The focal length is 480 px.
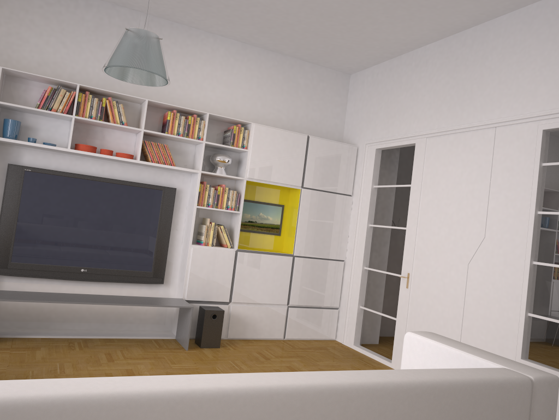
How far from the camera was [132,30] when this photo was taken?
10.8 feet

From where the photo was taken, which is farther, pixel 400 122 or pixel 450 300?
pixel 400 122

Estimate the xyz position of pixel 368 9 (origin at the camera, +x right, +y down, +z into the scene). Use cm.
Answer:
(85, -182, 464)

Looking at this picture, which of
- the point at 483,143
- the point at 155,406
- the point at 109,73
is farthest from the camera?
the point at 483,143

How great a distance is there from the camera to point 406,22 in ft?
15.8

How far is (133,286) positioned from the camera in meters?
5.28

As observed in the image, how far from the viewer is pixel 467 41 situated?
189 inches

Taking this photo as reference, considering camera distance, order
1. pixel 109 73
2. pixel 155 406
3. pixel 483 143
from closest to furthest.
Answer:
pixel 155 406, pixel 109 73, pixel 483 143

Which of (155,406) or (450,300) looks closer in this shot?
(155,406)

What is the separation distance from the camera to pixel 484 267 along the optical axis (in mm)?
4249

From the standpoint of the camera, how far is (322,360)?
5.09m

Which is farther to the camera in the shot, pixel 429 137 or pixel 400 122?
pixel 400 122

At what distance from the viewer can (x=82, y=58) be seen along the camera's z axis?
16.8ft

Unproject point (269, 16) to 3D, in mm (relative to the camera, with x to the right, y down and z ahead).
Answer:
(-100, -1919, 5066)

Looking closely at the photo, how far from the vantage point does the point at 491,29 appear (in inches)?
179

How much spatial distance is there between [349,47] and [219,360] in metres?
3.73

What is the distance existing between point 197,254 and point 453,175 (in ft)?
9.13

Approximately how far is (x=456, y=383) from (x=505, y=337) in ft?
8.23

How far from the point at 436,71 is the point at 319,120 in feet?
5.71

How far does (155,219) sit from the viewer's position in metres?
5.30

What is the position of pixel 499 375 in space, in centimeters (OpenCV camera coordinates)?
(89, 71, 195)

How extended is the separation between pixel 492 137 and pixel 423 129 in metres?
0.92

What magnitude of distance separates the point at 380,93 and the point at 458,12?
1593mm
